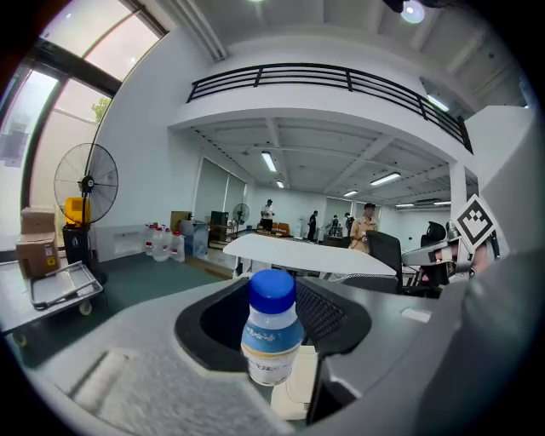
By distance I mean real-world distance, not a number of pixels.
Operator: Distance, the spot at (358, 146) to the spot at (182, 186)?
Robot: It comes to 405 cm.
Operator: Check which of the spot at (383, 202) and the spot at (182, 186) is farther from the camera.
Robot: It would be the spot at (383, 202).
Operator: I wonder if the spot at (266, 95) is further away from the camera than the spot at (358, 146).
Robot: no
Operator: Based on this photo, what's the distance between the spot at (202, 176) and the spot at (266, 95)?
Robot: Just about 278 cm.
Operator: Looking at this photo, is the spot at (202, 176) or the spot at (242, 157) farther from where the picture was taken?
Robot: the spot at (242, 157)
Operator: What is the distance between the spot at (280, 161) and the spot at (383, 202), measured point to point?
Robot: My estimate is 501 cm.
Operator: depth from camera for the spot at (280, 161)
Robot: About 378 cm.
